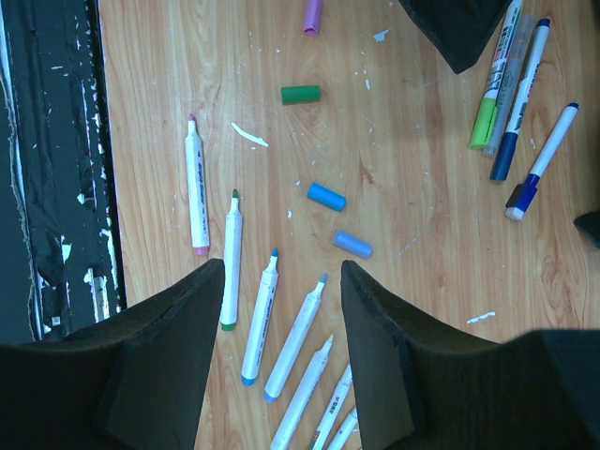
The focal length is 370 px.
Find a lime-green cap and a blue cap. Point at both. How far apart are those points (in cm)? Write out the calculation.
Lime-green cap: at (486, 116), depth ≈ 29.8 cm
Blue cap: at (320, 194), depth ≈ 29.1 cm
Gap in the image plane ≈ 15.2 cm
Depth gap = 29.8 - 29.1 = 0.7 cm
Straight-line distance = √(gap in the image plane² + depth gap²) = √(15.2² + 0.7²) = 15.2 cm
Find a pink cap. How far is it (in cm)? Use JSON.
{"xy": [315, 25], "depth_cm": 28.9}
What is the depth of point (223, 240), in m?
0.296
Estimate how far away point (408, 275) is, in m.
0.307
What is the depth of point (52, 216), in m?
0.287
